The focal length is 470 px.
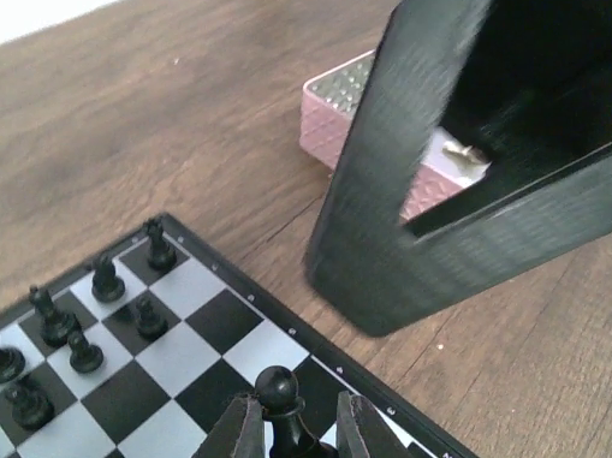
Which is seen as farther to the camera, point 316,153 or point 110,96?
point 110,96

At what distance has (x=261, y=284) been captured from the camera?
11.50 inches

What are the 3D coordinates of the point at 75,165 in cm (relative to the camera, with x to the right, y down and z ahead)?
(-18.0, -4.9, 36.5)

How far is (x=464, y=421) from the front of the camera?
0.777 feet

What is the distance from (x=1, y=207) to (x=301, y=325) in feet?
0.778

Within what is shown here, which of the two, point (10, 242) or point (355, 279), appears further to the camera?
point (10, 242)

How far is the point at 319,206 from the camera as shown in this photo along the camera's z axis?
1.122 feet

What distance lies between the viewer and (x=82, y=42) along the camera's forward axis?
503mm

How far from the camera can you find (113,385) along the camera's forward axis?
22.5cm

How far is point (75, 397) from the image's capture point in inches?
8.64

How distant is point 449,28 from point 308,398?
197 mm

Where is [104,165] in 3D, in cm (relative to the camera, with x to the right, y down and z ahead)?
(-15.7, -4.9, 36.6)

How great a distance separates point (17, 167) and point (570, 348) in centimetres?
40.4

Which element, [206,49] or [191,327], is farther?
[206,49]

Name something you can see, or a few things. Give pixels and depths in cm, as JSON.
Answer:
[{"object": "pinkish tray", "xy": [325, 129], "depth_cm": 35.5}, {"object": "black pawn", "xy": [290, 426], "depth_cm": 8.4}]

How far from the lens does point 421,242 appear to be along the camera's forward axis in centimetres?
6.5

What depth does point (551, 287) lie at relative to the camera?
29.9 cm

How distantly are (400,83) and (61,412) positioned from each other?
22.5cm
